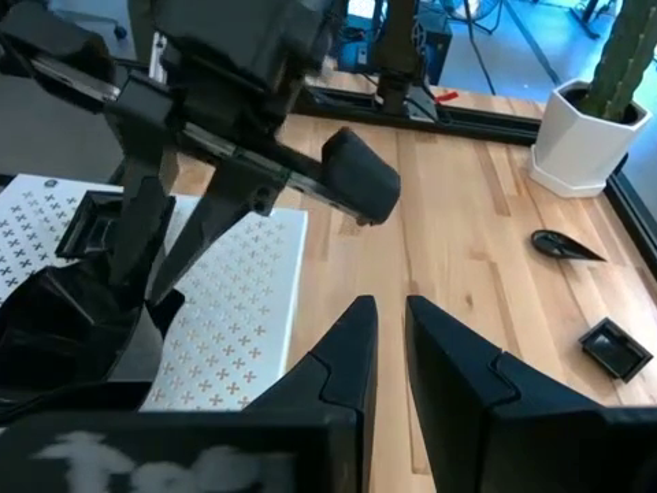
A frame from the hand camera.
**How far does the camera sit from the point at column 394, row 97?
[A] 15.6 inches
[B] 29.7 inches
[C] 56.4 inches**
[B]

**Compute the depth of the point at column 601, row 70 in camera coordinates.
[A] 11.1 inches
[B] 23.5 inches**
[B]

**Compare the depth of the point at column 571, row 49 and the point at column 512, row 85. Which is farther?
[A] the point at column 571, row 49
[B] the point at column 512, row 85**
[A]

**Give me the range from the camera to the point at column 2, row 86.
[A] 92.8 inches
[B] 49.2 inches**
[A]

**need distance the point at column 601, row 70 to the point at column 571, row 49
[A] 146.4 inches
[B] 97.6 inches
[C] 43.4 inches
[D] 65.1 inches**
[A]

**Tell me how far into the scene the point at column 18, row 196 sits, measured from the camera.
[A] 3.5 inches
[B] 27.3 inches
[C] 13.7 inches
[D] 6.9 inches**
[C]

